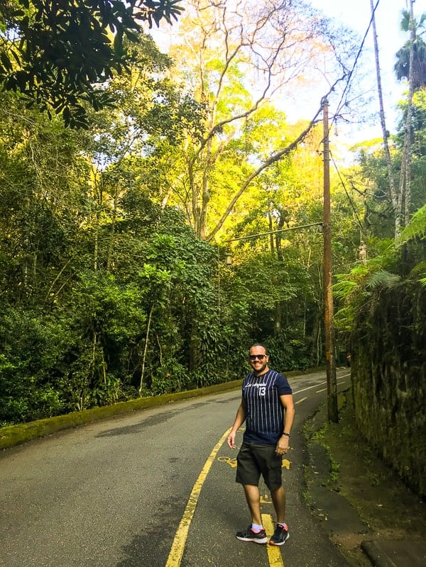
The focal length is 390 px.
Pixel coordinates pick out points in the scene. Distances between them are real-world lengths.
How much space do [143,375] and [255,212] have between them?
45.4 feet

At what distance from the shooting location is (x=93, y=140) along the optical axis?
41.4 ft

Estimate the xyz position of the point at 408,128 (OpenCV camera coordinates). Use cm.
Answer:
(670, -532, 1343)

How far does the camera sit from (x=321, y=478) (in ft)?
19.3

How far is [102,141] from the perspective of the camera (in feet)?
42.6

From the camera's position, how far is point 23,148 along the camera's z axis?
9859 mm

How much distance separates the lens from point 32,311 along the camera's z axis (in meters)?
9.52

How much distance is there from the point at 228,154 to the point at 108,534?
2304 centimetres

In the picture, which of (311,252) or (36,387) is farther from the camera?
(311,252)

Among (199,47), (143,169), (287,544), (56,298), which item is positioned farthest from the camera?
(199,47)

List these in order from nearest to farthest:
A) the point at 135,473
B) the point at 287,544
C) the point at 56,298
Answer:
the point at 287,544, the point at 135,473, the point at 56,298

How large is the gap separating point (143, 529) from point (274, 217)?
24881mm

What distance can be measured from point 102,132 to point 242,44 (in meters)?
10.5

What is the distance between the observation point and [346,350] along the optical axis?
997 centimetres

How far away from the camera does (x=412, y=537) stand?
3.92 m

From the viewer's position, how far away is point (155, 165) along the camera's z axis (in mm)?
15688

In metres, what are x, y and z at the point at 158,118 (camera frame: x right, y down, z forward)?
(-1.93, -5.88, 13.96)

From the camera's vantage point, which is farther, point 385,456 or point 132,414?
point 132,414

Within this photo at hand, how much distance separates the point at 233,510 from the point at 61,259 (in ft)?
30.4

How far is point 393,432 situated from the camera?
573cm

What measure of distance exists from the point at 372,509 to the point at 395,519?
342 mm

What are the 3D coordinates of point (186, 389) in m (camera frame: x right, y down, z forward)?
(-1.13, 4.51, 16.66)

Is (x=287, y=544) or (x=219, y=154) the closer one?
(x=287, y=544)
